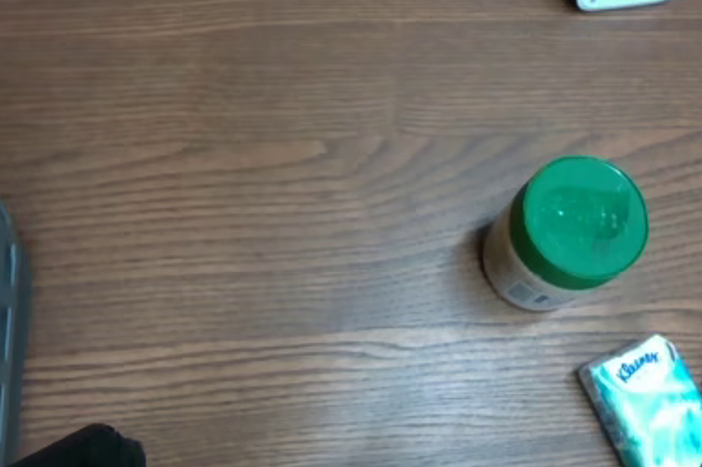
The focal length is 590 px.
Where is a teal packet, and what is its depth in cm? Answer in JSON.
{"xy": [653, 411], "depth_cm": 32.5}
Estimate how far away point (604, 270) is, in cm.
28.5
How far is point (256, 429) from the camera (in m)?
0.32
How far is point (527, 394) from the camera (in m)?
0.35
